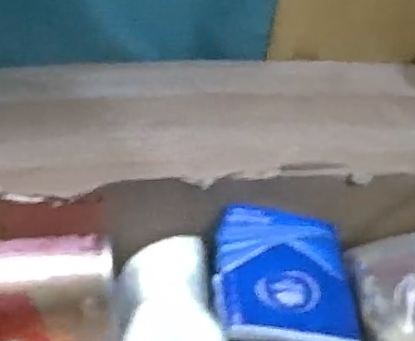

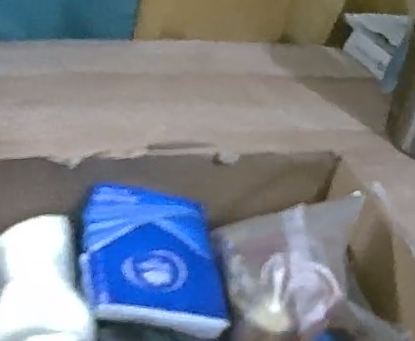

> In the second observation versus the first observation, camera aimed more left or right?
Right
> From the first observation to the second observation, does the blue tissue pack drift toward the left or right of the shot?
Left
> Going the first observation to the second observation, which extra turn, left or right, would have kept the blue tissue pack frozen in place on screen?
Left
